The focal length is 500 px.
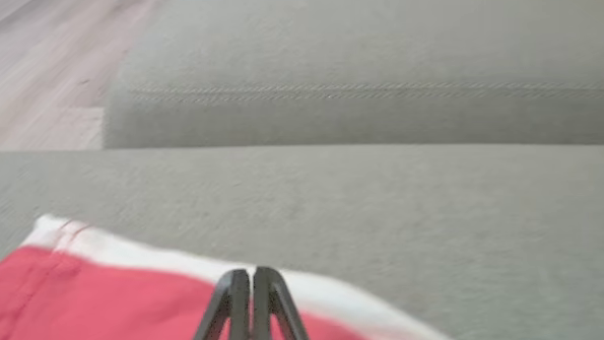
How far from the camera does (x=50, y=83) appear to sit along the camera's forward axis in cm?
131.4

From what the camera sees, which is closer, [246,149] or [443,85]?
[246,149]

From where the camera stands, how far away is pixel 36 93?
49.91 inches

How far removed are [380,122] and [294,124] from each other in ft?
0.254

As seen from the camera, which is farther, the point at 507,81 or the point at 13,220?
the point at 507,81

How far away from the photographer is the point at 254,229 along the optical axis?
0.755ft

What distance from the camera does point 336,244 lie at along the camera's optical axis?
0.220 metres

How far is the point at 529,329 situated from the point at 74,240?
6.29 inches

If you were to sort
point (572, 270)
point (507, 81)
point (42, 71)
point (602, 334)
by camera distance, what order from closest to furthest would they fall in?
point (602, 334)
point (572, 270)
point (507, 81)
point (42, 71)

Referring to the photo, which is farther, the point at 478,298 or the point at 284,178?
the point at 284,178

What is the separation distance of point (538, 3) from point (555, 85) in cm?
12.8

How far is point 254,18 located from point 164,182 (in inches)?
12.16

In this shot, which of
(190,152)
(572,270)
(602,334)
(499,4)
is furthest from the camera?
(499,4)

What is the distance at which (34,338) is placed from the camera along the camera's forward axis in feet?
0.406

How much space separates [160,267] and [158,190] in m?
0.122

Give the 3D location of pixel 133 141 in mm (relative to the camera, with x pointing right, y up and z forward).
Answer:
(-171, 29, 502)

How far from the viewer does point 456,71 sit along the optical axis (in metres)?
0.469

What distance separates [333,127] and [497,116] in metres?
0.141

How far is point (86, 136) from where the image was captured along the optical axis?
1.078 meters

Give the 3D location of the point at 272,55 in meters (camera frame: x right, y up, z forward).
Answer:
(-0.029, 0.106, 0.490)

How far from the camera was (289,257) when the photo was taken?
8.34 inches

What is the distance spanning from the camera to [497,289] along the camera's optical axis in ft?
0.644

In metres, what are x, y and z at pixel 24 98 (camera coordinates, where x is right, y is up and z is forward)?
(-0.711, 0.186, 1.251)
